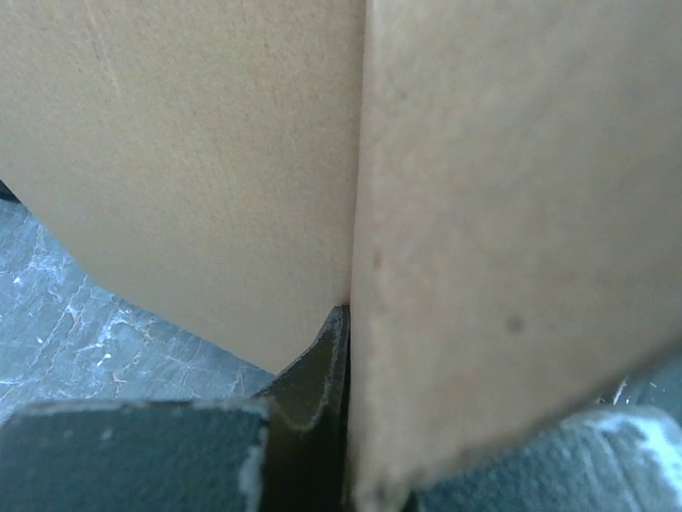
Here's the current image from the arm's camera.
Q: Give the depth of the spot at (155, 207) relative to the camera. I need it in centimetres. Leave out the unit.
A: 17.3
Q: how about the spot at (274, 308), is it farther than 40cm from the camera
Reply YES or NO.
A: NO
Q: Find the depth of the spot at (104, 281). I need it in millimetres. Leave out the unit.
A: 295
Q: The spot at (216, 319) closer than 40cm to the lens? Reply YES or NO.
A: YES
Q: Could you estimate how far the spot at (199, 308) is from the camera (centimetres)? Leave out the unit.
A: 24.0
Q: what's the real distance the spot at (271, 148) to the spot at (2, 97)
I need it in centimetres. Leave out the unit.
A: 12.8
